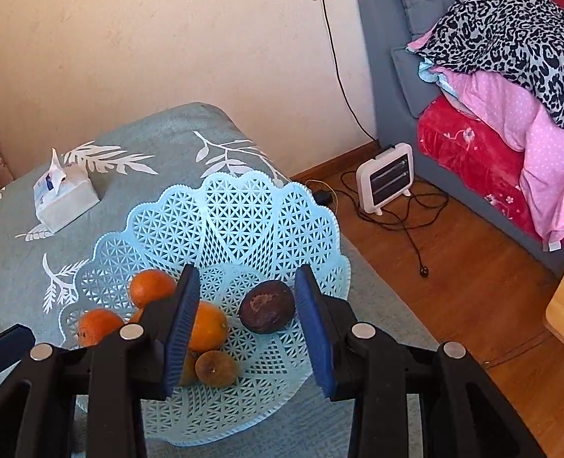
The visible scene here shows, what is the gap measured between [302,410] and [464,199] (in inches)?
51.47

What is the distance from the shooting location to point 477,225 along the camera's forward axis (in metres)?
1.140

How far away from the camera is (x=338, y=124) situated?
1464mm

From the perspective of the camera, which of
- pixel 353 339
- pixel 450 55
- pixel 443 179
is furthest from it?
pixel 443 179

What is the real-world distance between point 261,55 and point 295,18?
0.230 metres

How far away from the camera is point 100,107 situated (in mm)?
955

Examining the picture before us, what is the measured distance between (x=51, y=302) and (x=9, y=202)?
1.157 ft

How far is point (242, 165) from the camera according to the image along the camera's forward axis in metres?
0.371

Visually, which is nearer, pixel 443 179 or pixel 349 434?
pixel 349 434

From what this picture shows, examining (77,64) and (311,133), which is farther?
(311,133)

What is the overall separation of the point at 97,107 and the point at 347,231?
3.707 ft

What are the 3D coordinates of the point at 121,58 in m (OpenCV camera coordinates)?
(-0.576, -0.619, 0.891)

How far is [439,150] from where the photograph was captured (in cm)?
117.7

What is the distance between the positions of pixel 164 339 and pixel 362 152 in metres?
1.647

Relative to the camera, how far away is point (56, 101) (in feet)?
2.814

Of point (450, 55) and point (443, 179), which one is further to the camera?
point (443, 179)

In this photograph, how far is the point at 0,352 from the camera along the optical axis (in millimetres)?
101

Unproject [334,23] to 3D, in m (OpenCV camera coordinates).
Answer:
(0.265, -0.908, 1.157)

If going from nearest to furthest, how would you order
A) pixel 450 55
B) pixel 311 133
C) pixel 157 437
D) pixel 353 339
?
pixel 353 339, pixel 157 437, pixel 450 55, pixel 311 133

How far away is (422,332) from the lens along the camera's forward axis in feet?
0.625

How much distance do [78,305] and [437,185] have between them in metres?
1.442

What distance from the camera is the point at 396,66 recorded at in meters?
1.173

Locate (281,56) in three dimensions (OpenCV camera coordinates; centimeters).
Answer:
(1.5, -71.6, 115.3)
